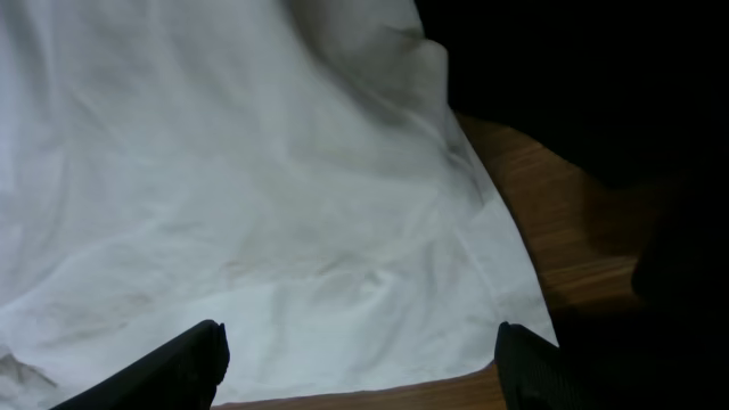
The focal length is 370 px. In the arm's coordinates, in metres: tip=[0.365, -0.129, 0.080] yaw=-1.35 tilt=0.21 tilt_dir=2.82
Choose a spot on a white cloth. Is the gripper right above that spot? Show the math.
White cloth: at (246, 188)
Going straight down, the gripper lands at: (384, 166)
Gap right in the image ~ -0.070 m
Gap up in the image ~ -0.018 m
Image right, in the arm's axes = (cos(yaw), sin(yaw)) = (cos(-1.35), sin(-1.35)) = (0.219, -0.976)
Image up, in the arm's axes = (-sin(yaw), cos(yaw)) = (0.976, 0.219)
Move = gap right * image right + gap up * image up = -0.070 * (0.219, -0.976) + (-0.018) * (0.976, 0.219) = (-0.033, 0.064) m
Goal = tip + move = (0.365, -0.129) + (-0.033, 0.064) = (0.332, -0.065) m
Distance to move = sqrt((-0.033)**2 + 0.064**2) = 0.072 m
Lined up (within 0.02 m)? 0.072 >= 0.02, so no
